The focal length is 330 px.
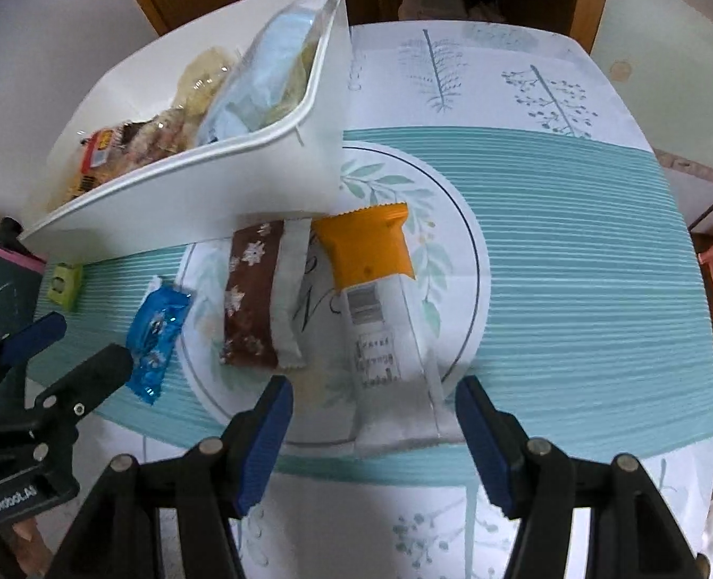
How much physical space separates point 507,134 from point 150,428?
0.33 metres

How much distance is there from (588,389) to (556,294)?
56 mm

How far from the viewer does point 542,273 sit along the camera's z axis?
0.16 meters

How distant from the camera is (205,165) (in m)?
0.13

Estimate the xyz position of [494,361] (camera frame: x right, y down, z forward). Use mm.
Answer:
(70, 36, 151)

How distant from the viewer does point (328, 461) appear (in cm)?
15.0

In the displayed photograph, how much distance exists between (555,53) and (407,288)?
32.3 cm

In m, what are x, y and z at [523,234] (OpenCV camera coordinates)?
(0.097, -0.033, 0.171)

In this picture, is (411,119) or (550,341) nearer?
(550,341)

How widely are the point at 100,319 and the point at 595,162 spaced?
0.41 metres

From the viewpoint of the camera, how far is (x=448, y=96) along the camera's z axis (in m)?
0.22

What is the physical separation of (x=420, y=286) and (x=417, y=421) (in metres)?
0.07

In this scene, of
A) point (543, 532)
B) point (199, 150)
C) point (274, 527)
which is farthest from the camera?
point (274, 527)

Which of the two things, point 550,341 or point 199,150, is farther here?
point 550,341

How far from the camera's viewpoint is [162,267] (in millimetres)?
214

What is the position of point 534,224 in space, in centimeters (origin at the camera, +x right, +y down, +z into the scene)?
(10.6, -4.0, 17.2)

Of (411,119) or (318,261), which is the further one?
(411,119)

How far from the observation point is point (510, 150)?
0.19 meters

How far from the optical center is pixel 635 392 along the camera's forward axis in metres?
0.13

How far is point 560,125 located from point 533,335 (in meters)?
0.17

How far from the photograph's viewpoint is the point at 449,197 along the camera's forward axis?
188 millimetres

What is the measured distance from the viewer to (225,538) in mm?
45

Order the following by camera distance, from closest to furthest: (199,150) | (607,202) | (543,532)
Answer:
(543,532)
(199,150)
(607,202)
